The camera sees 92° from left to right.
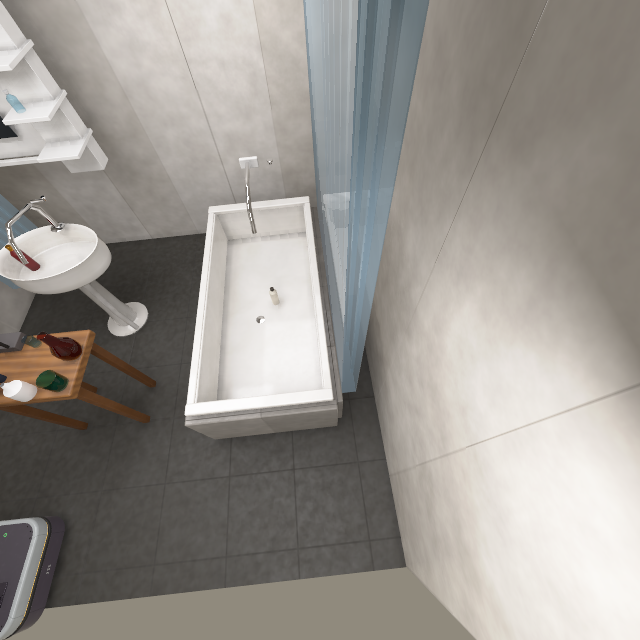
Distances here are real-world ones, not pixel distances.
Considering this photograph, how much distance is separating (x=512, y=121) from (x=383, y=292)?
1.163m

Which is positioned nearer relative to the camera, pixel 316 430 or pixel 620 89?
pixel 620 89

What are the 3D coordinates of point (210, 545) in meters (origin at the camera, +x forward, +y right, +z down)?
(1.966, -0.697, 1.436)

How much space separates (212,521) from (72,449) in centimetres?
121.8

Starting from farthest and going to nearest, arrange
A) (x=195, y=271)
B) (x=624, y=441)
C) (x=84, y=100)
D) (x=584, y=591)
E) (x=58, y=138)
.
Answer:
1. (x=195, y=271)
2. (x=84, y=100)
3. (x=58, y=138)
4. (x=584, y=591)
5. (x=624, y=441)

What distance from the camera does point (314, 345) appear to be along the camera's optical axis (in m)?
2.355

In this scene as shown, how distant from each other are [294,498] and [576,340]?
207.1 cm

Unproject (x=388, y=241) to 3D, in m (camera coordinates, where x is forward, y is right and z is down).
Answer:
(1.459, 0.324, -0.371)

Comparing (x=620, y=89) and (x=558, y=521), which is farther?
(x=558, y=521)

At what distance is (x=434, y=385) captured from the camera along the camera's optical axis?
1.055 meters

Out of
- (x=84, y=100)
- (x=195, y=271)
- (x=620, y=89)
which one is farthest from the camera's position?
(x=195, y=271)

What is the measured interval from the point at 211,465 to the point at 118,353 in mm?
1311

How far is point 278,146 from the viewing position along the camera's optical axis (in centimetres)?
259.8

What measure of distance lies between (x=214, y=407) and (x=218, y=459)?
25.81 inches

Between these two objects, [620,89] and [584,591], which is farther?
[584,591]

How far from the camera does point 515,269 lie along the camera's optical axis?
1.868 feet

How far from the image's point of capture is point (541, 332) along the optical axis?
0.520 m

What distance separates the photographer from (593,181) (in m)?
0.398

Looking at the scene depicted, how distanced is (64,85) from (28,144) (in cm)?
46.9

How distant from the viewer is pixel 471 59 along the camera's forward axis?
2.085ft

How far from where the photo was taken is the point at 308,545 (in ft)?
6.373

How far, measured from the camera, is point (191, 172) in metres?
2.722

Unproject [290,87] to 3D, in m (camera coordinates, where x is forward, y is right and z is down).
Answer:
(2.234, -0.213, -1.683)
